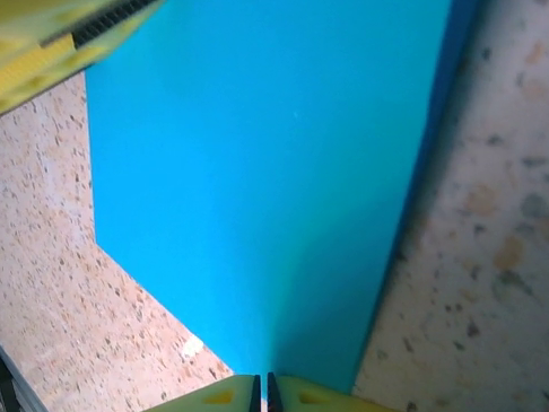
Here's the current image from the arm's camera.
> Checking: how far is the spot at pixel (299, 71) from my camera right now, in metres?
0.067 m.
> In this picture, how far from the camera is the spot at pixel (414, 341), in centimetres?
6.6 cm.
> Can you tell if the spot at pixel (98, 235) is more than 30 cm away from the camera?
No.
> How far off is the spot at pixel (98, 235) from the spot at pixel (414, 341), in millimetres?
104 mm.
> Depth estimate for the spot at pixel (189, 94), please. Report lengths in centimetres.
8.7 cm.
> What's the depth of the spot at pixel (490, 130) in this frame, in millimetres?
52 mm.
